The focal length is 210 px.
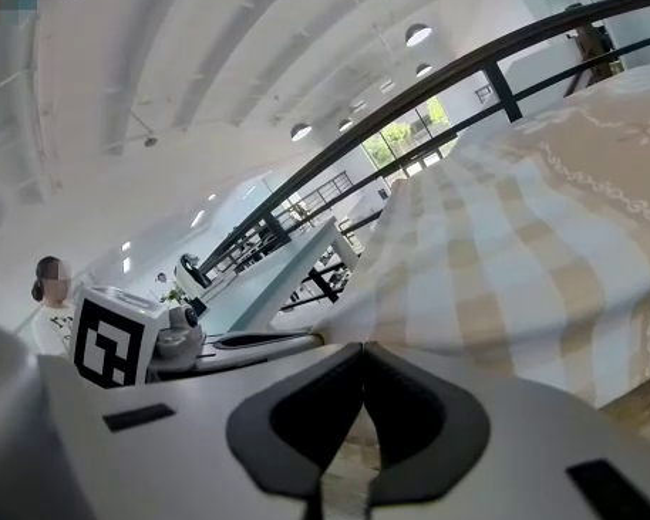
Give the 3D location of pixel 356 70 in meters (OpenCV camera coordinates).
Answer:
(0.649, -4.976, 4.401)

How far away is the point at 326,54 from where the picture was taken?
350.8 cm

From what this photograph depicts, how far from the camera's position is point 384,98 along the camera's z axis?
5.012 meters

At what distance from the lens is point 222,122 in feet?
13.888

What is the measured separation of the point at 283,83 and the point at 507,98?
504.9 cm

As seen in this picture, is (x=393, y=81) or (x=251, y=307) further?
(x=393, y=81)

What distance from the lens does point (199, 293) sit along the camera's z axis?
1.656m

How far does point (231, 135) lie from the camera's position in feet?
14.819

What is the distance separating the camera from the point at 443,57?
3745 millimetres

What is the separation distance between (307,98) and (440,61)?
3887 mm

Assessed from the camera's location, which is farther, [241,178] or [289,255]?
[241,178]

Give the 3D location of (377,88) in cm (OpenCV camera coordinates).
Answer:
(134.6, -486.4, 489.5)

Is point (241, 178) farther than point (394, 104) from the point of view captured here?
Yes

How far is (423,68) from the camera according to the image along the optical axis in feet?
13.562

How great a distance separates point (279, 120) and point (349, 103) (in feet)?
6.612

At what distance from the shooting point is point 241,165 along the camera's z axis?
474.5 centimetres

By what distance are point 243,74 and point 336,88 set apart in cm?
281.2
